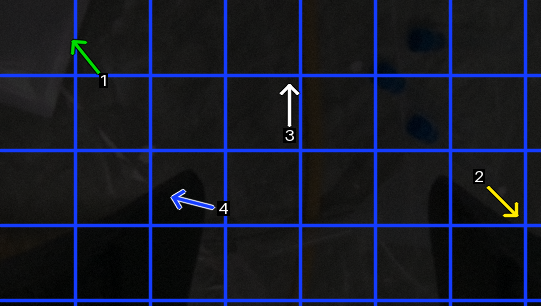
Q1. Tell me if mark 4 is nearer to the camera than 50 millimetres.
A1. no

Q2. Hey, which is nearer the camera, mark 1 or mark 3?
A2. mark 1

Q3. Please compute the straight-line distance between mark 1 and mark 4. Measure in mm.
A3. 115

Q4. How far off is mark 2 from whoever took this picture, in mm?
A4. 375

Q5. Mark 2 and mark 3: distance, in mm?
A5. 218

